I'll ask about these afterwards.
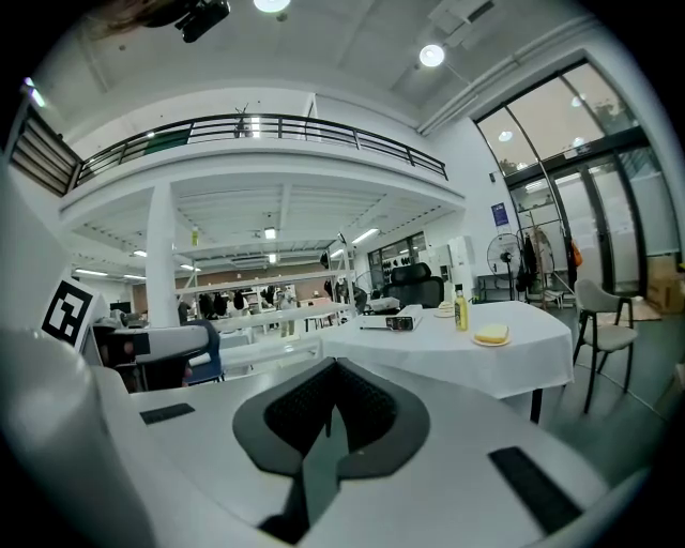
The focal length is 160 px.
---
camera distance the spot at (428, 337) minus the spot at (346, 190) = -2.02 meters.
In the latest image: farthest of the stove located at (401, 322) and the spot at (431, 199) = The spot at (431, 199).
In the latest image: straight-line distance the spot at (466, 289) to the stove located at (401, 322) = 3.34 meters.
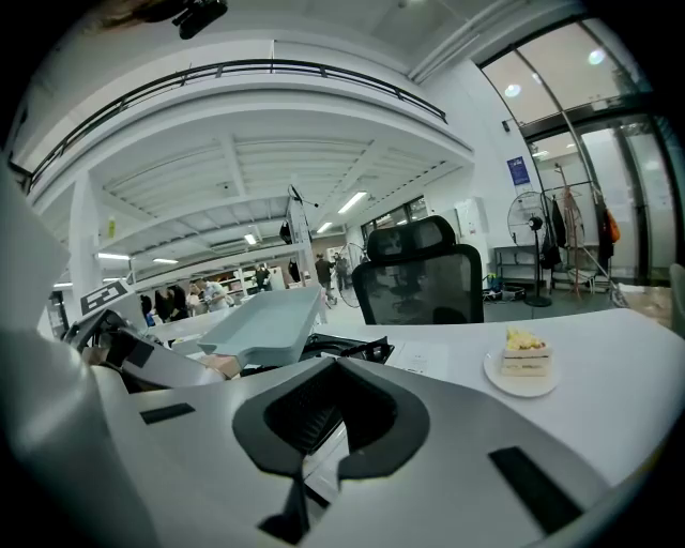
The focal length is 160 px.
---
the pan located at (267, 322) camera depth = 0.29 meters.
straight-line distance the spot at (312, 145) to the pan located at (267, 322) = 2.41 meters.
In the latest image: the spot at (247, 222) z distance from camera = 1.47 meters.
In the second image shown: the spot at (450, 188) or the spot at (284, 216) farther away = The spot at (450, 188).
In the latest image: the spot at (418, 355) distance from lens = 0.23 meters.
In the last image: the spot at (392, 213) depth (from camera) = 4.28 meters.
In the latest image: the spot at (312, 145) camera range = 1.79 meters.
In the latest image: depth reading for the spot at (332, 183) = 3.06 meters.
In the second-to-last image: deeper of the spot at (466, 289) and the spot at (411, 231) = The spot at (411, 231).
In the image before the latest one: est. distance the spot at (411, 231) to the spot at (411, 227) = 0.10 meters.
